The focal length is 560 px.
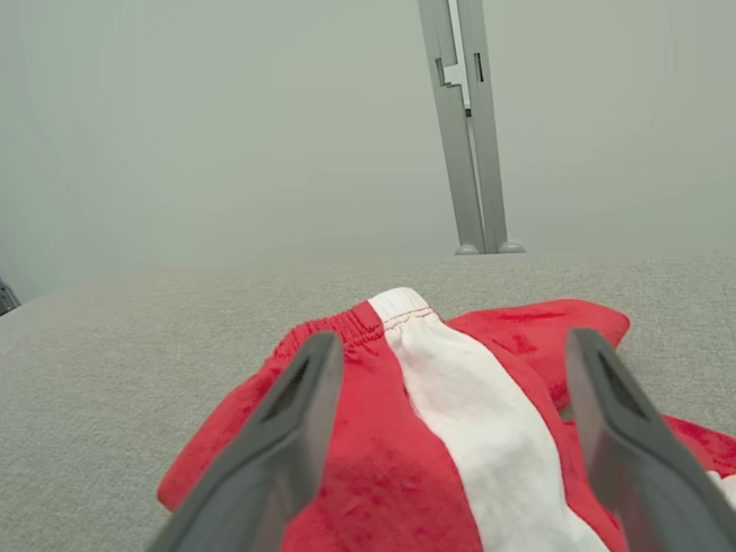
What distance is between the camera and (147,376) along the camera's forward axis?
0.414 meters

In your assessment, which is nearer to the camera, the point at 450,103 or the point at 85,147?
the point at 450,103

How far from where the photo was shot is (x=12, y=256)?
1221 mm

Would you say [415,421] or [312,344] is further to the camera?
[415,421]

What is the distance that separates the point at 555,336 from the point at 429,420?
100 millimetres

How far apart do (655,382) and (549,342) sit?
0.248 feet

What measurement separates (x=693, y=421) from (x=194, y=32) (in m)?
0.831

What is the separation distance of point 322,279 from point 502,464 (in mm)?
350

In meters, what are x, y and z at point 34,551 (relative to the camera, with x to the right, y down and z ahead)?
(-0.169, 0.140, 0.292)

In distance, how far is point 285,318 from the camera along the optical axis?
1.448 feet

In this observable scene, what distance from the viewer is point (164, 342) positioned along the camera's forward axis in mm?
456

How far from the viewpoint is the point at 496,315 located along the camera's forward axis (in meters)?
0.279

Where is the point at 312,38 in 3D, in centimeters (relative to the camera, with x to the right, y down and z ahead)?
(-7.3, -32.1, 78.3)

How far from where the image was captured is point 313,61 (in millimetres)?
797

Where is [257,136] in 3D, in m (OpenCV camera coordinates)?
(-0.164, -0.212, 0.885)

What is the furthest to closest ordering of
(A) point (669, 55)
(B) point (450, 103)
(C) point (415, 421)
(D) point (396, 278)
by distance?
(B) point (450, 103)
(A) point (669, 55)
(D) point (396, 278)
(C) point (415, 421)

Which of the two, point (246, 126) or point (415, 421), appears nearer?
point (415, 421)

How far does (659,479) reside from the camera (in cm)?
6.9

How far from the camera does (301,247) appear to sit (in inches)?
37.11

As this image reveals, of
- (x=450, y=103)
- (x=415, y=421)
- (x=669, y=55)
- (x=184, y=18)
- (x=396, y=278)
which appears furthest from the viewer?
(x=184, y=18)

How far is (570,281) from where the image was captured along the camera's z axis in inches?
15.76

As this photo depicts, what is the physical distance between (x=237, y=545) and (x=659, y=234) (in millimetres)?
768

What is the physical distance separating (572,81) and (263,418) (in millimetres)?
703
